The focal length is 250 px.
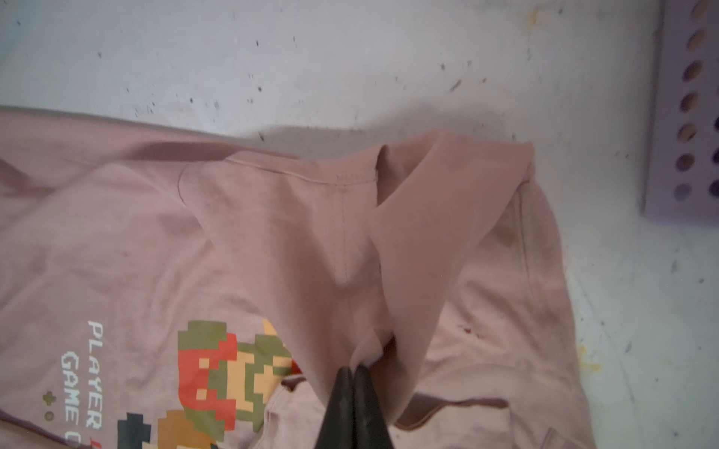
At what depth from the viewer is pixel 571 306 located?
0.160m

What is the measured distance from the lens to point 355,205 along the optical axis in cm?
16.3

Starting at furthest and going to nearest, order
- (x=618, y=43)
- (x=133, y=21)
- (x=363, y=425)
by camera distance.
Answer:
(x=133, y=21) → (x=618, y=43) → (x=363, y=425)

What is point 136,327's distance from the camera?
0.627 ft

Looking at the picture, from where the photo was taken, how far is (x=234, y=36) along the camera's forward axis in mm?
177

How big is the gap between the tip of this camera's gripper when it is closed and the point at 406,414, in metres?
0.109

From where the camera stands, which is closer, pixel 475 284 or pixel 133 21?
pixel 475 284

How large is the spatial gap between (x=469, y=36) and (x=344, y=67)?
0.269 feet

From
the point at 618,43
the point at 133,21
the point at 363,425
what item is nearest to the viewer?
the point at 363,425

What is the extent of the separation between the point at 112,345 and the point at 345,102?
24.5 cm

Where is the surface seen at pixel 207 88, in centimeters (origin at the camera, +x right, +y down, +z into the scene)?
(-10.4, -9.9, 18.0)

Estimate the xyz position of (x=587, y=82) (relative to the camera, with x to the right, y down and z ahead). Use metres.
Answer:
(0.146, -0.089, 0.157)

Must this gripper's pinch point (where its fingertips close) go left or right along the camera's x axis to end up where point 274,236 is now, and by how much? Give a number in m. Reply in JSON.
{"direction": "left", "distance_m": 0.050}

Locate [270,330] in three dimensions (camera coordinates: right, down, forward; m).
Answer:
(-0.059, 0.064, 0.182)

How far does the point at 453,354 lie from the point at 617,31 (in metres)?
0.213

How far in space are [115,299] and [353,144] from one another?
0.210 m

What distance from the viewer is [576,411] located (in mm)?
162

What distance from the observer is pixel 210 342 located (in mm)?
186

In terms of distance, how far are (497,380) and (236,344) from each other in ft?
0.596

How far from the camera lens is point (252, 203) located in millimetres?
167

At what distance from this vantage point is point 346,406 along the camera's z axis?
72mm

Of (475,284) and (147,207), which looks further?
(147,207)

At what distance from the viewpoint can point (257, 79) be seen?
176 millimetres

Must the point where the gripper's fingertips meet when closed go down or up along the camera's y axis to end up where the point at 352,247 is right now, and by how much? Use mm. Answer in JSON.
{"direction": "up", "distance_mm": 43}

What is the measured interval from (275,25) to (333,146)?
0.288 ft

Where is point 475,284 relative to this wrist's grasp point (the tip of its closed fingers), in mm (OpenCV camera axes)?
(79, -21, 67)
